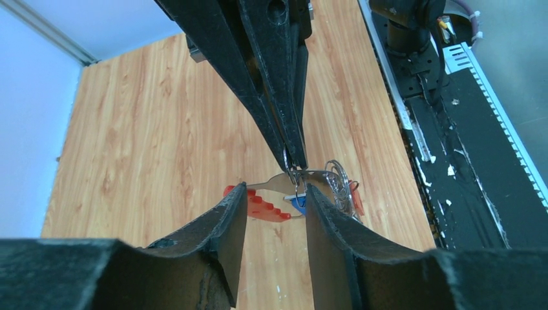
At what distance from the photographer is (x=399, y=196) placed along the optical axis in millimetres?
383

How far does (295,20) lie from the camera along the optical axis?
0.468ft

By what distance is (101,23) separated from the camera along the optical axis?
2.296ft

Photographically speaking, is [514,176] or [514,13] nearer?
[514,176]

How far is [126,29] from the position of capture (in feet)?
2.371

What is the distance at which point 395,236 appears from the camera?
1.202 feet

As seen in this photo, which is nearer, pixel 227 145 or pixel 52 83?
pixel 227 145

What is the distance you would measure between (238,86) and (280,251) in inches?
12.74

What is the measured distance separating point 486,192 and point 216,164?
40.1 cm

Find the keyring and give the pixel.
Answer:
(337, 183)

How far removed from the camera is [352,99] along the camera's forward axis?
46.2 cm

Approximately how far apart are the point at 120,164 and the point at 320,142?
409 mm

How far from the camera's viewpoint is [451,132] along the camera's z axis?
39.3 cm

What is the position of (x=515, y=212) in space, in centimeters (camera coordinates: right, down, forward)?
(28.5, 6.7, 33.3)

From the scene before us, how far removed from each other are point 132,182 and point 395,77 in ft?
1.683

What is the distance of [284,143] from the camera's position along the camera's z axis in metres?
0.146

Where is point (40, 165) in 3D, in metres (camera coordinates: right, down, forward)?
(-0.529, 0.018, 0.612)

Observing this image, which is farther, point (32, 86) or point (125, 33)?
point (125, 33)

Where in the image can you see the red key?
[265,208]
